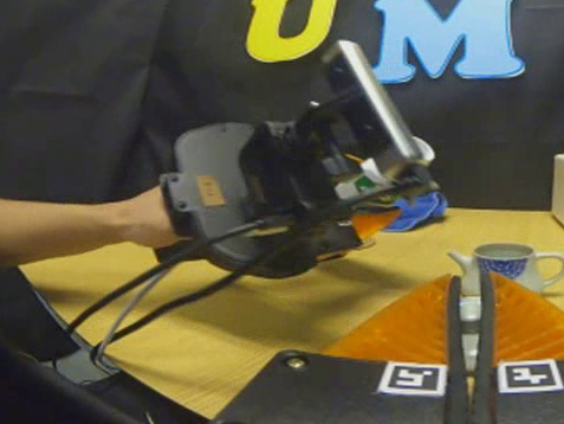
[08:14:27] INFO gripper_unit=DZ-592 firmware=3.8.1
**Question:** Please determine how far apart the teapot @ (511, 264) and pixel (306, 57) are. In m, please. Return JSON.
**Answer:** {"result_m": 0.825}

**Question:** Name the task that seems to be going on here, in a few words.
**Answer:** Tabletop manipulation with hand-held grippers

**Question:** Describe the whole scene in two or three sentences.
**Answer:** A bare arm reaches in from the left, with a black hand-held device with cables and a screen-like panel at its hand, over a light wooden table. In front are orange gripper fingers with black-and-white square markers, and a small white and blue teapot stands on the table to the right. Behind the table is a dark cloth with big yellow and blue letters on it.

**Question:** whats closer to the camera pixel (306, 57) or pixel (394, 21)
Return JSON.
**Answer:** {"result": "pixel (394, 21)"}

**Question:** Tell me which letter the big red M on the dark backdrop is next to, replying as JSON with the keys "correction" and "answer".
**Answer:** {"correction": "The M is light blue, not red.", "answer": "It is next to a yellow letter that looks like a U."}

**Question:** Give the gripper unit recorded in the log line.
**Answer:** The gripper unit recorded in the log line is DZ-592.

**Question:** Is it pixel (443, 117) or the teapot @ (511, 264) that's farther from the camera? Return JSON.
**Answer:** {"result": "pixel (443, 117)"}

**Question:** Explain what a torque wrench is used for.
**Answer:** A torque wrench is used to tighten a nut or bolt to a specific torque.

